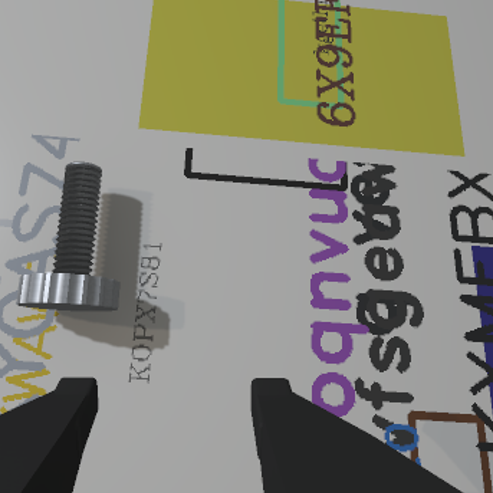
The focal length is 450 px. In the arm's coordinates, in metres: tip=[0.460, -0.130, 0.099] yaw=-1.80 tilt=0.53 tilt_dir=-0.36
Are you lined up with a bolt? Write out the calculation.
Bolt: pixel (74, 252)
Where the gripper would land: (172, 374)
Error right in the picture ≈ -0.040 m
Error up in the picture ≈ 0.046 m
Picture right, in the arm's axes = (cos(yaw), sin(yaw)) = (cos(-1.80), sin(-1.80)) = (-0.227, -0.974)
Picture up, in the arm's axes = (-sin(yaw), cos(yaw)) = (0.974, -0.227)
Move = error right × picture right + error up × picture up = -0.040 × (-0.227, -0.974) + 0.046 × (0.974, -0.227) = (0.054, 0.029) m
Goal = tip + move = (0.460, -0.130) + (0.054, 0.029) = (0.514, -0.101) m
Distance to move = √(0.054² + 0.029²) = 0.061 m
Lined up (within 0.02 m)? 0.061 ≥ 0.02, so no
